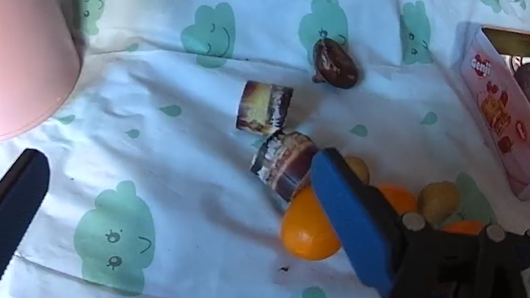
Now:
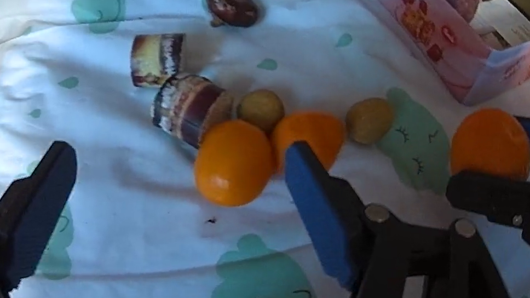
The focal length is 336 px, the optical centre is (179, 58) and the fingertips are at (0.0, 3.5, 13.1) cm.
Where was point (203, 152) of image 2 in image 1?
[294, 206]
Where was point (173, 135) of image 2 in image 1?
[267, 184]
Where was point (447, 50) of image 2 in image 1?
[516, 144]
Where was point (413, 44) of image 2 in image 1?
[487, 132]
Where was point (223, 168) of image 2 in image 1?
[312, 226]
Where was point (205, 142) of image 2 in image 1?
[297, 197]
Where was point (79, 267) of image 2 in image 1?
[152, 288]
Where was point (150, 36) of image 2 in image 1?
[261, 84]
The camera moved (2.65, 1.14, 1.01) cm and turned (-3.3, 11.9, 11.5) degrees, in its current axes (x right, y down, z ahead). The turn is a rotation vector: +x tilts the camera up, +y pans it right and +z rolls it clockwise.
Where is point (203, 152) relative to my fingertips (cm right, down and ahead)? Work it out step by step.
Match in image 1: (294, 206)
Lens distortion: too large to triangulate
Depth ≈ 14.3 cm
Right of the camera = (x - centre x) × depth / focal length = (203 - 179) × 14.3 / 336 = 1.0 cm
Down from the camera = (y - centre y) × depth / focal length = (152 - 58) × 14.3 / 336 = 4.0 cm
Offset = (right, down, depth) - fingertips = (1.0, 4.0, 14.3) - (0.0, 3.5, 13.1) = (1.0, 0.5, 1.2) cm
Between the fingers? maybe
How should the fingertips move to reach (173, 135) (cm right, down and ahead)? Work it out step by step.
Match in image 1: (267, 184)
Lens distortion: too large to triangulate
Depth ≈ 16.9 cm
Right of the camera = (x - centre x) × depth / focal length = (173 - 179) × 16.9 / 336 = -0.3 cm
Down from the camera = (y - centre y) × depth / focal length = (135 - 58) × 16.9 / 336 = 3.9 cm
Offset = (right, down, depth) - fingertips = (-0.3, 3.9, 16.9) - (0.0, 3.5, 13.1) = (-0.3, 0.4, 3.8) cm
Between the fingers? no
